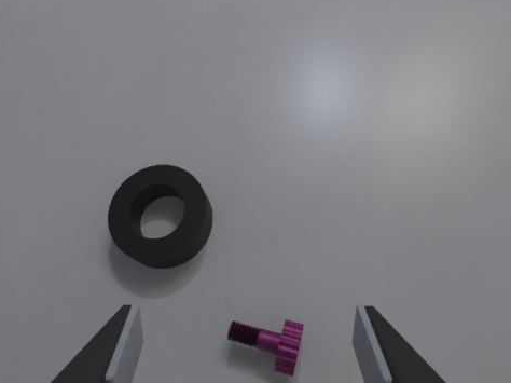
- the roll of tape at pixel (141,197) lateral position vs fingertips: left: 61 mm
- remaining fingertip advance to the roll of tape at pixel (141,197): 115 mm
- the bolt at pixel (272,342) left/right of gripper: right
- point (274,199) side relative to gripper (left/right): right
